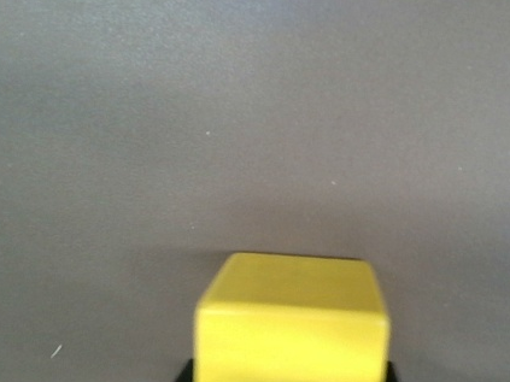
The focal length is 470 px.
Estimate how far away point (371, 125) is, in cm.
15.5
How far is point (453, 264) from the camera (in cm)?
16.4
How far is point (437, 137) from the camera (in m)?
0.156
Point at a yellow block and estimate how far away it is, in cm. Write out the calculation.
Pixel: (291, 328)
Edge pixels: (197, 358), (383, 370)
Size in pixels = sqrt((383 - 197)^2 + (370 - 358)^2) = 186 px
Physical size ≈ 4.9 cm
Distance = focal length * physical size / size in pixels = 470 * 4.9 / 186 = 12.4 cm
